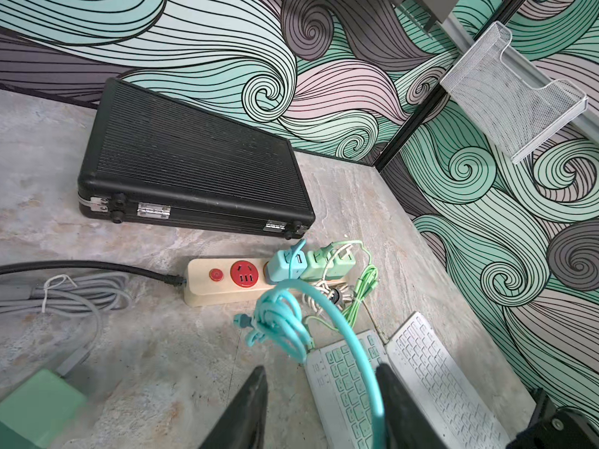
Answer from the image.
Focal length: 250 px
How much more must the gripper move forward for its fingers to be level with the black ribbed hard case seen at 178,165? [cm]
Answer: 26.5 centimeters
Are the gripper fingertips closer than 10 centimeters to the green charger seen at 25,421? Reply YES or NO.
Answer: NO
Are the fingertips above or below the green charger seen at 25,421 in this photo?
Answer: Above
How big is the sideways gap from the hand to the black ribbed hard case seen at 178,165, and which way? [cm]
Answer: Left 18.6 centimeters
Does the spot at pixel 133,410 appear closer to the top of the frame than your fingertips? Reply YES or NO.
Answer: NO
